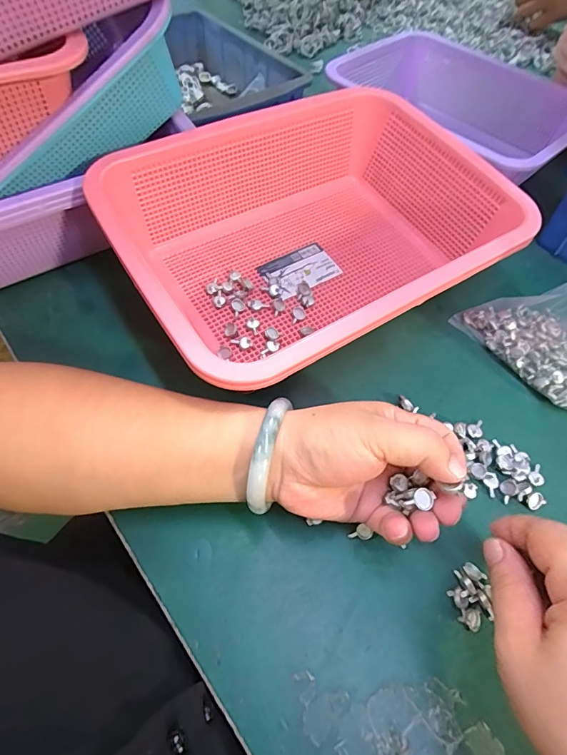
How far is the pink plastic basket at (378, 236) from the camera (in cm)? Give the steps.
Opposite edges: (171, 342), (494, 167)
True span ≈ 30.6 cm
Apparent span = sqrt((494 - 171)^2 + (342 - 167)^2) = 367 px
Focal length ≈ 420 px
Distance = focal length * true span / apparent span = 420 * 30.6 / 367 = 35.0 cm
